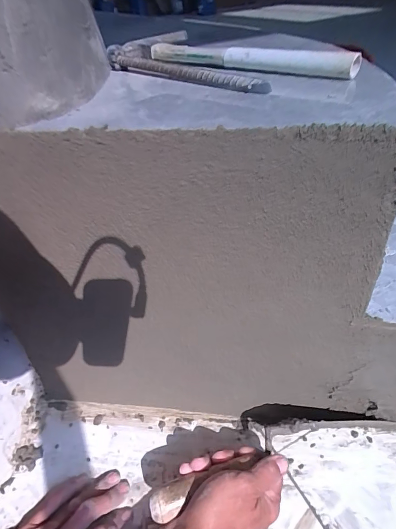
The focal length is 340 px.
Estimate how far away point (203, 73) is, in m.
0.33
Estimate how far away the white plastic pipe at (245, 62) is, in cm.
35.8
